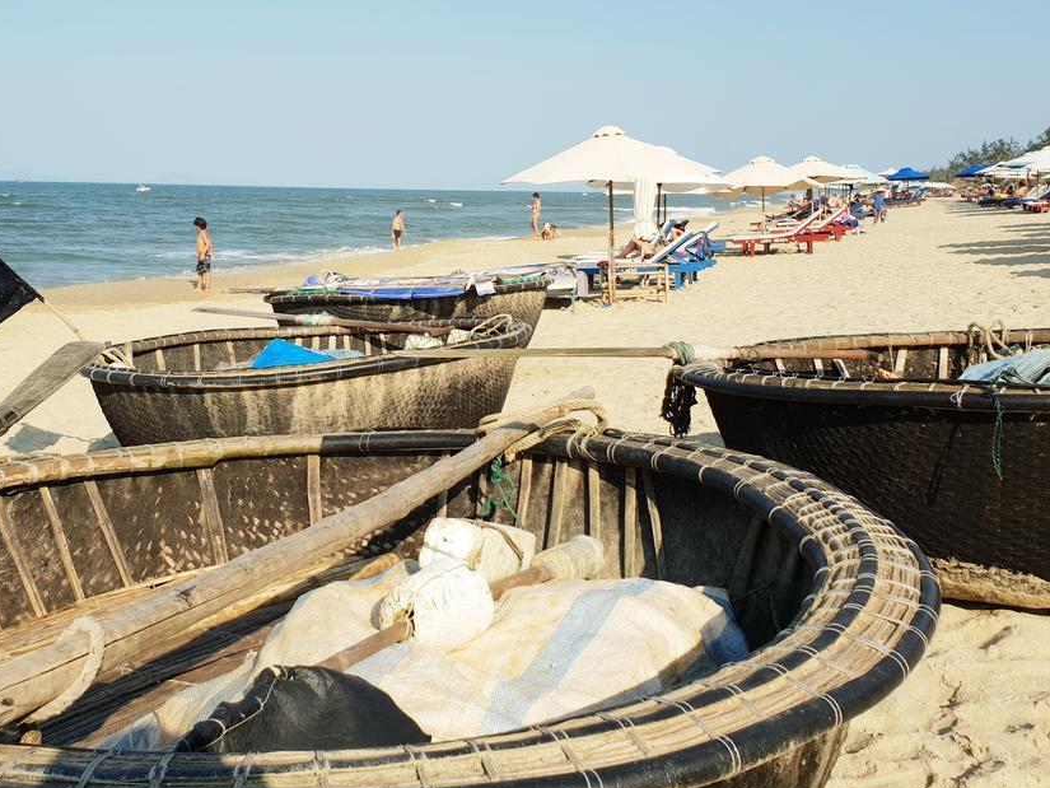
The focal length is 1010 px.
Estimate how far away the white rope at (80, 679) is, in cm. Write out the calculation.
Endpoints: (89, 616), (45, 721)
Physical size ≈ 22.5 cm
Size in the image = √((89 − 45)² + (721 − 616)²) = 114 px
Distance from the camera = focal length × physical size ÷ size in the image = 1010 × 22.5 ÷ 114 = 199.3 cm
